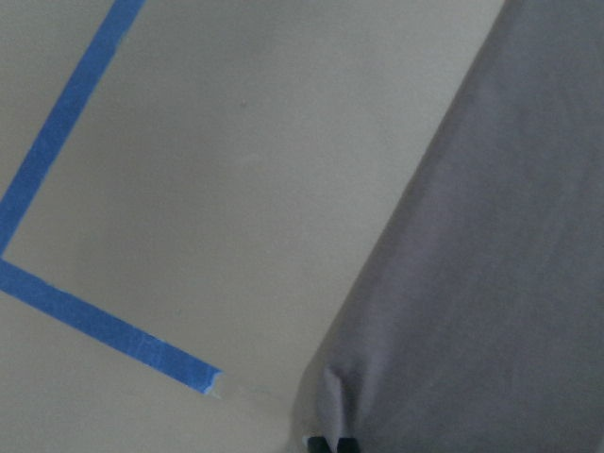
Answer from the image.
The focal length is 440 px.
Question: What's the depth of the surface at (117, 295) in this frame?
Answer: About 15.6 cm from the camera.

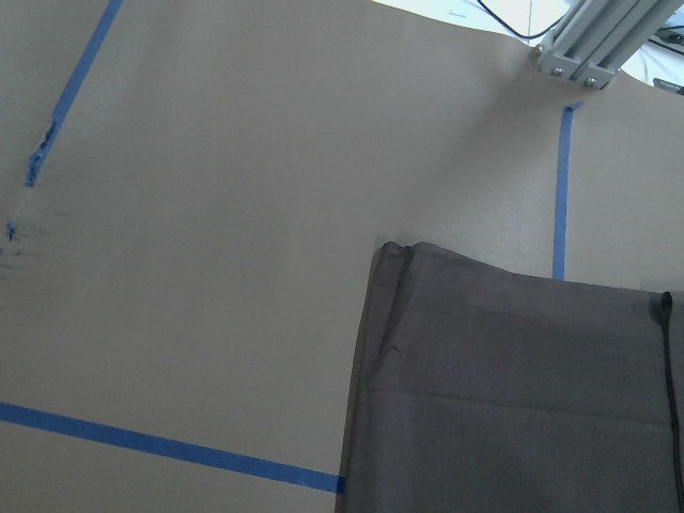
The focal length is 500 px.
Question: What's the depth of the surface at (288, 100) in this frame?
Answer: About 40.5 cm from the camera.

